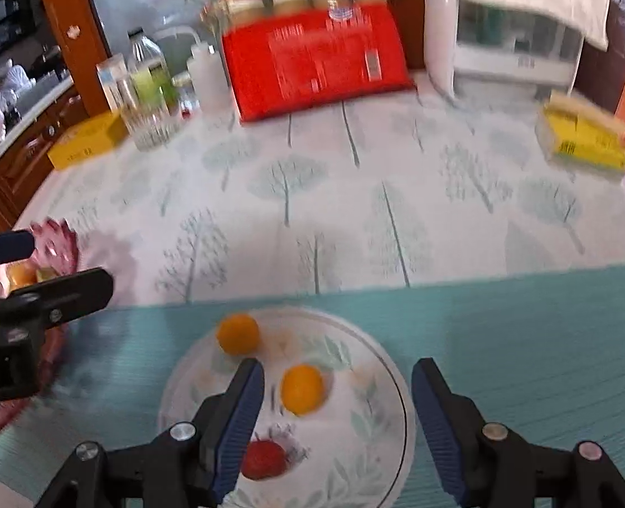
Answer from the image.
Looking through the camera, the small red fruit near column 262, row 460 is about 19.1 cm away.
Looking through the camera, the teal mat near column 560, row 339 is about 23.1 cm away.
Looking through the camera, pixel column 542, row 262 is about 28.3 cm away.
